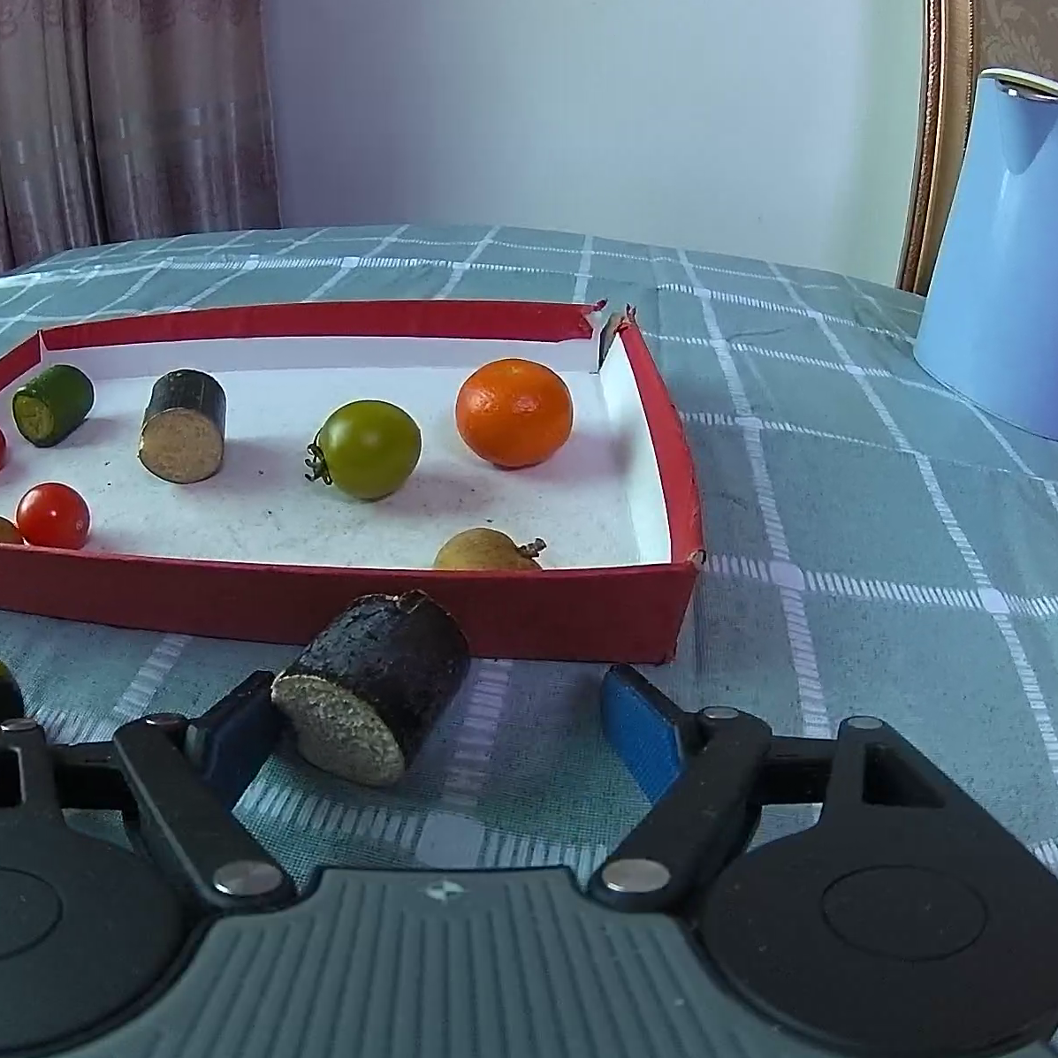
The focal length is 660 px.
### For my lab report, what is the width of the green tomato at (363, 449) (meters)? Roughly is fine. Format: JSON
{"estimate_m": 0.03}

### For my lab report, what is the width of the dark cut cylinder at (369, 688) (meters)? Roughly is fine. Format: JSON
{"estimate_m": 0.03}

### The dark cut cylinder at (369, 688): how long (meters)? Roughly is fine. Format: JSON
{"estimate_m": 0.05}

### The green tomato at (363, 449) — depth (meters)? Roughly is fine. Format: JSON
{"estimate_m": 0.22}

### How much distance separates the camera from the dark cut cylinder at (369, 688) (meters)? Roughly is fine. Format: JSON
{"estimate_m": 0.12}

